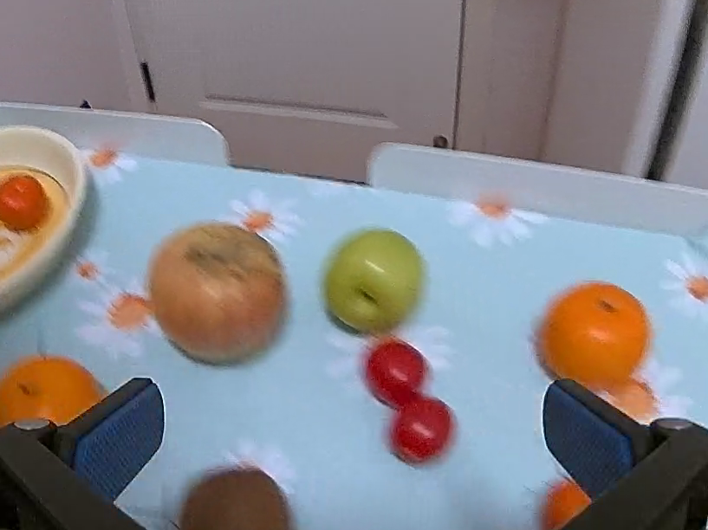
**For the sentence 'the small tangerine located at x=20, y=201 is ___ than the large russet apple located at x=215, y=294', which word would give a correct statement, bigger or smaller?**
smaller

**If rows were numbered upward starting from the bottom edge, which of the small tangerine located at x=20, y=201 or the brown kiwi would be in a higher-numbered row?**
the small tangerine

**If the wrist turned the camera toward the brown kiwi, would it be turning right or left?**
left

**Stretching a string straight from the camera to each, which of the small tangerine located at x=20, y=201 or the brown kiwi needs more string?**
the small tangerine

**If the brown kiwi got shoved away from the small tangerine located at x=20, y=201, would it move to the right from the camera's view?**
yes

**Reading the picture like a line of English text, which of the small tangerine located at x=20, y=201 or the green apple located at x=374, y=281 would you reach last?**
the green apple

